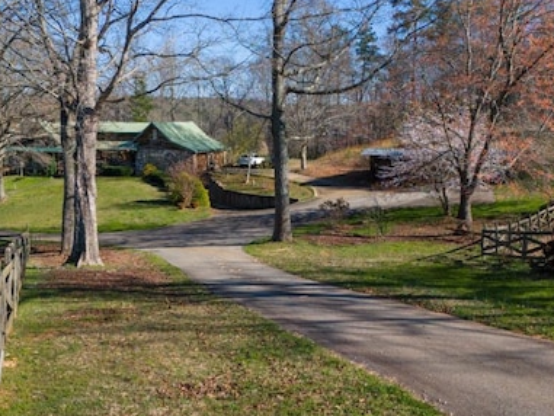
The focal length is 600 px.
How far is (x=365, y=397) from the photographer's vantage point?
22.8 ft

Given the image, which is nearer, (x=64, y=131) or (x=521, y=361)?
(x=521, y=361)

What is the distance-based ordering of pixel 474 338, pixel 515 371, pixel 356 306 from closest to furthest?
pixel 515 371 < pixel 474 338 < pixel 356 306

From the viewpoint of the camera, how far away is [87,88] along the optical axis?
1588 centimetres

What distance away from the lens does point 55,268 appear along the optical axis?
16.9m

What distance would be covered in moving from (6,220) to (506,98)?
3512 centimetres

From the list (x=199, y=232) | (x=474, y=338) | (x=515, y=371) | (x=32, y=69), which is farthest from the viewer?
(x=199, y=232)

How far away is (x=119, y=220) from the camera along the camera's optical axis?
132ft

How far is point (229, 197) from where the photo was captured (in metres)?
46.0

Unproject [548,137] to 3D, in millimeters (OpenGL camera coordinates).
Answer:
(12565, 3271, -27619)

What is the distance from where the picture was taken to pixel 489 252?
20.0m

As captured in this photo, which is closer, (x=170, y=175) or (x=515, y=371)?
(x=515, y=371)

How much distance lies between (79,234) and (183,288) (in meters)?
4.75

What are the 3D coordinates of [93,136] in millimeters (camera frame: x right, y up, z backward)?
(-5129, 2020, -16648)

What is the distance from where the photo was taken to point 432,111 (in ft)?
88.7

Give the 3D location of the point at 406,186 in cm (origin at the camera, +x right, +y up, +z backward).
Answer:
(771, 127, -3568)

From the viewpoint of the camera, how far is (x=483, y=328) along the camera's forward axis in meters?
10.5

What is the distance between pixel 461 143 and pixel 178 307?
766 inches

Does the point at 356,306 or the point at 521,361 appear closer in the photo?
the point at 521,361

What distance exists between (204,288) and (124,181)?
45.1 meters

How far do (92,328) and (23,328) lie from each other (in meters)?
1.10

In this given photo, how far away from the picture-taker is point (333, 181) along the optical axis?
2161 inches

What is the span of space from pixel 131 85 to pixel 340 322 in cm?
1053
